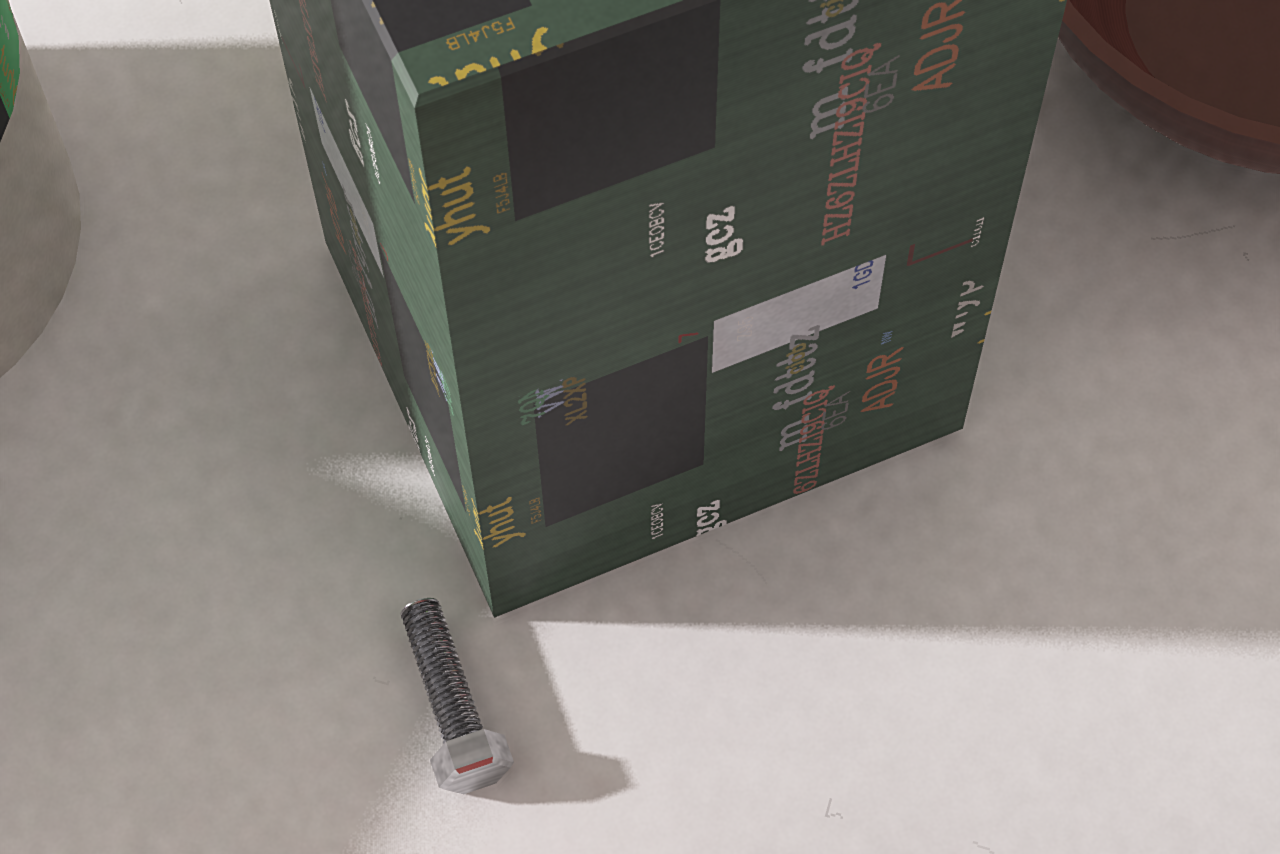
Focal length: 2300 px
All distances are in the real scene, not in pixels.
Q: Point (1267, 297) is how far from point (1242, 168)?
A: 1.0 inches.
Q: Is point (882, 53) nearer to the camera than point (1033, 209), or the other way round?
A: Point (882, 53).
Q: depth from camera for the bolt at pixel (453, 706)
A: 12.5 inches.
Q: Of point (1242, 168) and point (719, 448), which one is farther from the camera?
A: Point (1242, 168).
